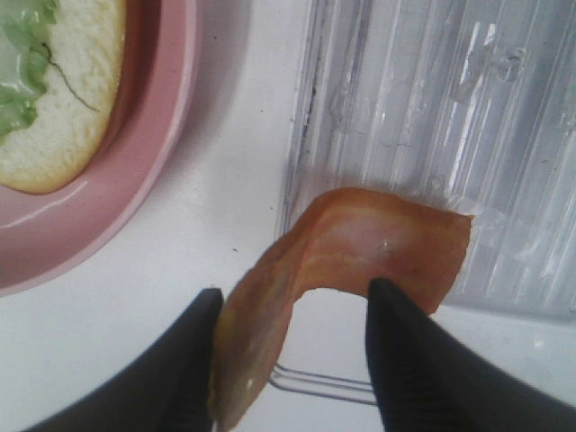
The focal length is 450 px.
Prompt: Compare the depth of the bacon at <360, 256> and the spot at pixel <161, 316>; which is closer to the camera?
Response: The bacon at <360, 256>.

Prompt: Please tell me the depth of the spot at pixel <322, 105> as seen from the camera.
Response: 16.2 centimetres.

Prompt: Work out how much farther the spot at pixel <286, 399> lies from the camera than the spot at pixel <353, 264> does.
Response: 3.6 centimetres.

